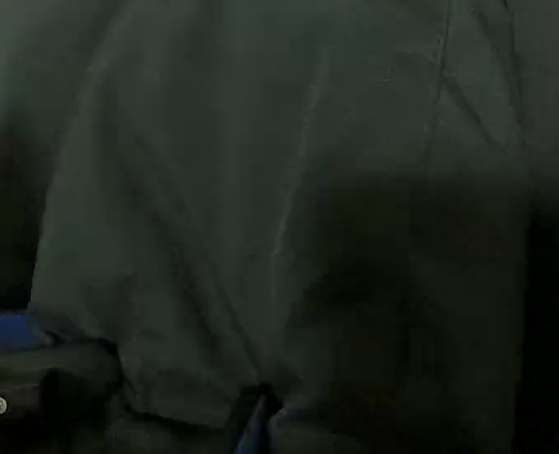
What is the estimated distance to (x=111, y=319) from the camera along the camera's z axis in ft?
0.46

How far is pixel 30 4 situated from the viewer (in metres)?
0.17

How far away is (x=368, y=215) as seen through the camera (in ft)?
0.31

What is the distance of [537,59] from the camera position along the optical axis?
0.09 meters

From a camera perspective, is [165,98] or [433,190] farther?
[165,98]

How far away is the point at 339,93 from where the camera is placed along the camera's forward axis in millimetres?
102

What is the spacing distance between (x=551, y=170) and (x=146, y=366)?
113 mm

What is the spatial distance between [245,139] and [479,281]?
2.44 inches

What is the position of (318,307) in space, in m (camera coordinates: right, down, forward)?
(0.007, 0.016, 0.097)

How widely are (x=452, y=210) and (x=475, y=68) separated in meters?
0.03

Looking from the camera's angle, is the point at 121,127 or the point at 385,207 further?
the point at 121,127

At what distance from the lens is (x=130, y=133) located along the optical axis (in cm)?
13.6

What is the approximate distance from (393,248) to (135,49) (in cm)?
9.6

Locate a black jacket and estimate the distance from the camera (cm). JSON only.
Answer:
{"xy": [424, 93], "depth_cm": 9.4}

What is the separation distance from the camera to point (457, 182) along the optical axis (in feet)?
0.29

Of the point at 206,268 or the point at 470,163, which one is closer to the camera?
the point at 470,163

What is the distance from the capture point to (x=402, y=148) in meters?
0.09

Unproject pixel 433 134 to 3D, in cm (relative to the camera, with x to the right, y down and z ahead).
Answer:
(2.9, -1.8, 9.2)
